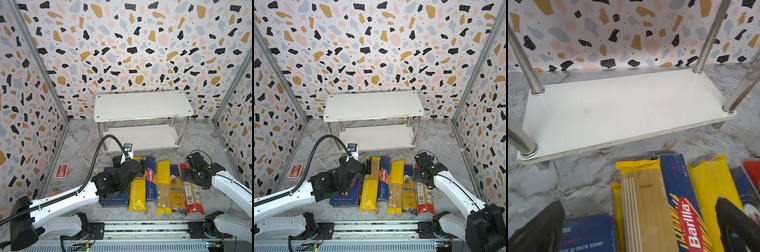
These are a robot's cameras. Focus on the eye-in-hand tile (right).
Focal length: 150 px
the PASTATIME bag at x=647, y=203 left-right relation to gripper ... right
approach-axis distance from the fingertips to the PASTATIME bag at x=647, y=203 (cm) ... 11.3
